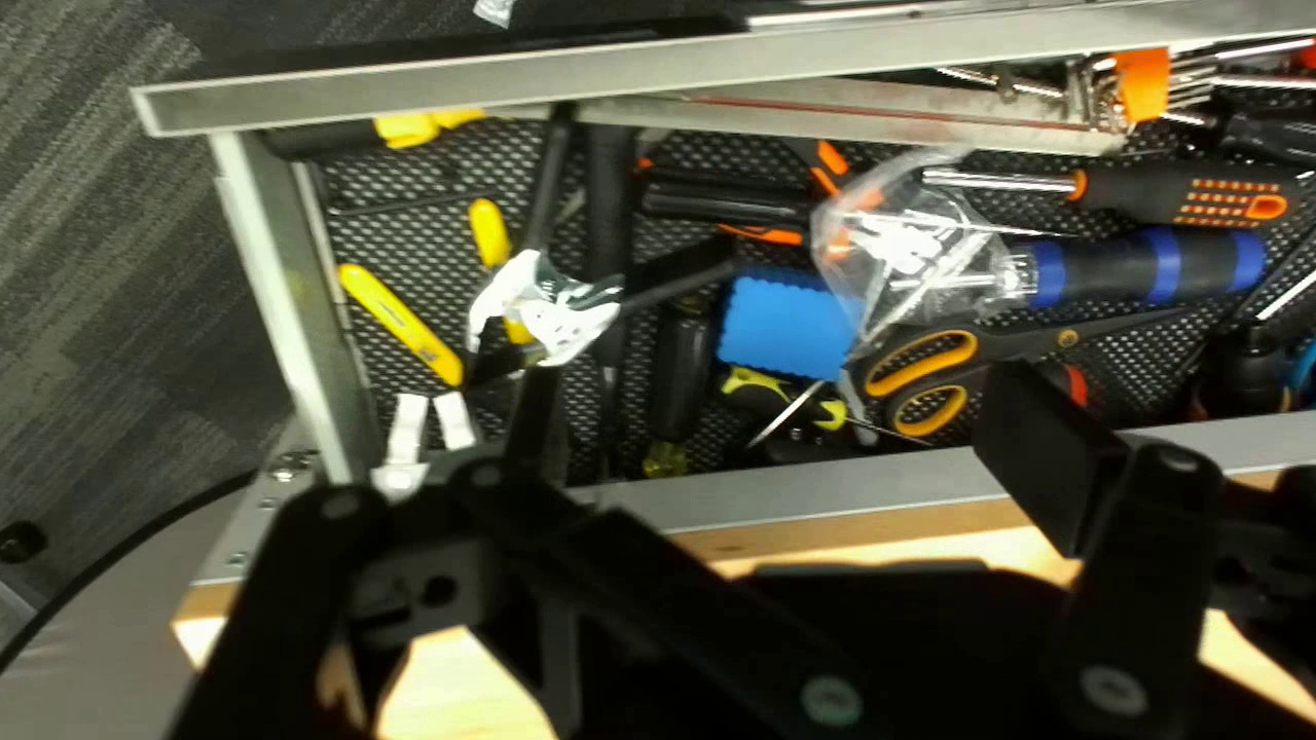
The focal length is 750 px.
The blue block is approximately 0.07 metres in width.
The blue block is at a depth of 0.39 metres.
